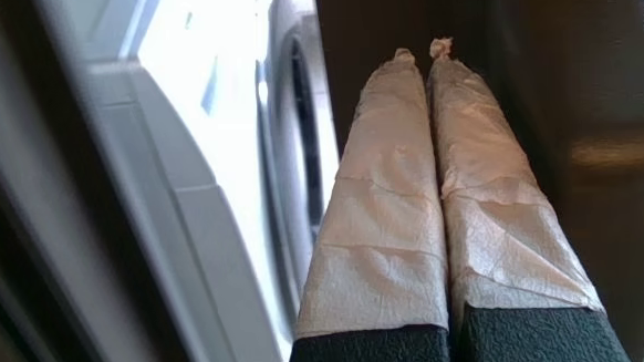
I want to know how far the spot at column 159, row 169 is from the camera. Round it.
60 cm
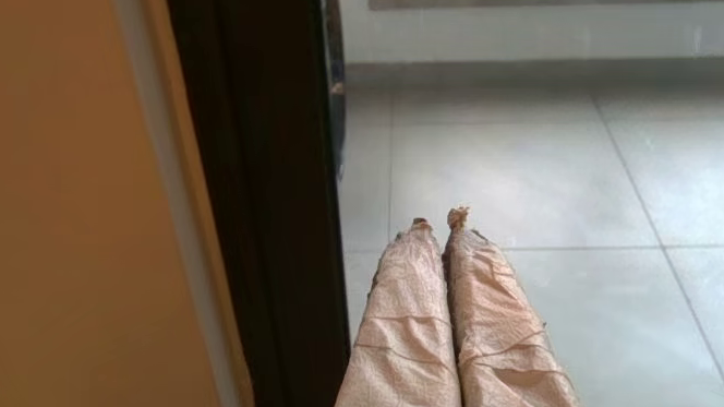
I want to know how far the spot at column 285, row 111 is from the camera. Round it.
59 cm
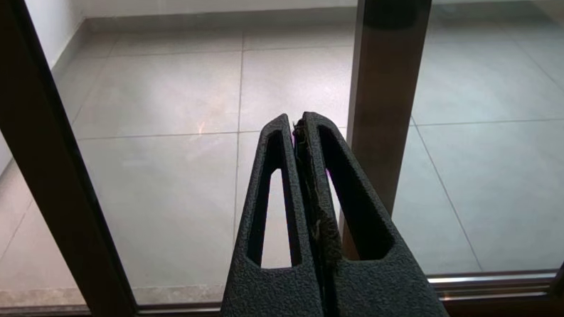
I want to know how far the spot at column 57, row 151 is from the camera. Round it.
64 cm
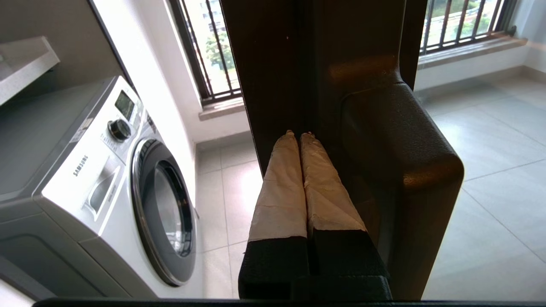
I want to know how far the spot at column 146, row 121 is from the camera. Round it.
101 cm
